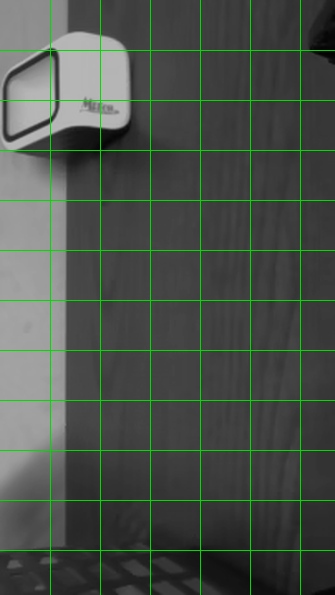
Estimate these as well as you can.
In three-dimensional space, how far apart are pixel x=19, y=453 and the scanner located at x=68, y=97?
0.369m

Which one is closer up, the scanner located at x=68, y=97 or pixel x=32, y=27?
The scanner located at x=68, y=97

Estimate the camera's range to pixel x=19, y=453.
0.578m

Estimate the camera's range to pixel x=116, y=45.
0.506m

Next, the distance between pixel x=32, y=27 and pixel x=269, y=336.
0.488m

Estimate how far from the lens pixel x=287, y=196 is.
0.337m

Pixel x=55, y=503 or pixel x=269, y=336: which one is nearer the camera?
Pixel x=269, y=336

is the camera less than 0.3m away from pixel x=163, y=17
Nope

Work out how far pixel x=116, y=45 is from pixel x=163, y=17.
0.056m

